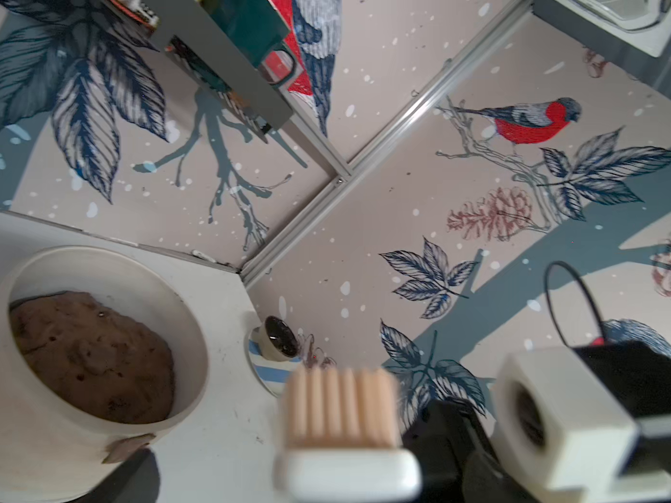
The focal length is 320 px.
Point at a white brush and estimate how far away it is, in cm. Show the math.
Pixel: (343, 466)
Edge pixels: (283, 442), (401, 442)
Span in pixels = 401 − 283 = 118 px
Real span ≈ 2.8 cm
Distance from the camera = focal length × real span ÷ span in pixels = 320 × 2.8 ÷ 118 = 7.6 cm
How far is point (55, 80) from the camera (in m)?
0.461
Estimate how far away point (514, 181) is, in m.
0.705
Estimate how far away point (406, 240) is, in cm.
80.2
